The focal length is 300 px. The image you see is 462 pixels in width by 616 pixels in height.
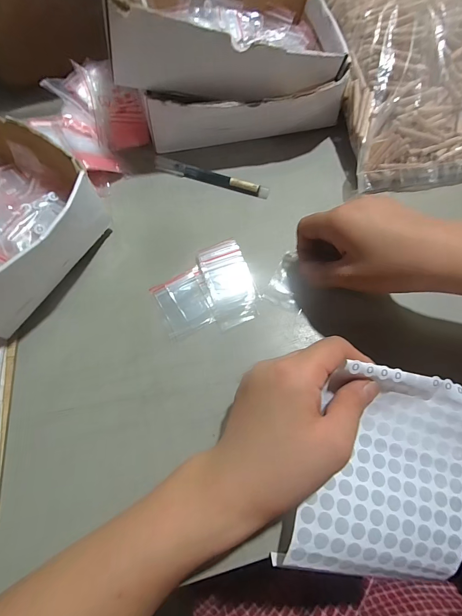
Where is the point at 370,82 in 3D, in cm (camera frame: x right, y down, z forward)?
(15.2, -24.6, 33.7)

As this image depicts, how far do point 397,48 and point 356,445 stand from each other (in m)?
0.399

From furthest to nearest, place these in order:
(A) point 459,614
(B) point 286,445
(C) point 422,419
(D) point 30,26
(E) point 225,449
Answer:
(D) point 30,26
(A) point 459,614
(C) point 422,419
(E) point 225,449
(B) point 286,445

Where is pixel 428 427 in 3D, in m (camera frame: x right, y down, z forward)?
(0.151, 0.092, 0.230)

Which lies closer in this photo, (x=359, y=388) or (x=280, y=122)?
(x=359, y=388)

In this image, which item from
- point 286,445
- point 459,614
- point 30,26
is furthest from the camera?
point 30,26

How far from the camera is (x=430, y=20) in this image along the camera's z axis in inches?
12.90

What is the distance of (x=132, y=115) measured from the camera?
37.3 centimetres

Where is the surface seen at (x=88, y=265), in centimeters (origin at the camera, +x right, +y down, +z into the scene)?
(-14.3, -4.3, 30.5)

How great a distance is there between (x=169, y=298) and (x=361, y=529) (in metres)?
0.234

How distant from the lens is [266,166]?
36.8 centimetres

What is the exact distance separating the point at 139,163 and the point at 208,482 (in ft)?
1.143

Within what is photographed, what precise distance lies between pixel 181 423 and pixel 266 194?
25.7cm

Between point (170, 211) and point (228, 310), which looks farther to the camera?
point (170, 211)

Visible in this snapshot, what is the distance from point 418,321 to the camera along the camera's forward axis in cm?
28.9

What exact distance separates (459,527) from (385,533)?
59 mm

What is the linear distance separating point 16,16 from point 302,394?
1.779 feet

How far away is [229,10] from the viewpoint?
0.395m

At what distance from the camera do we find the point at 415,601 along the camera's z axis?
30.7 centimetres

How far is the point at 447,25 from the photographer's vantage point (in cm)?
32.8

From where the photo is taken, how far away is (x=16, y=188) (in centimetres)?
30.3

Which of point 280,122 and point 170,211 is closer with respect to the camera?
point 170,211

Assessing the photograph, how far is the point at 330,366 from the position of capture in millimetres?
191
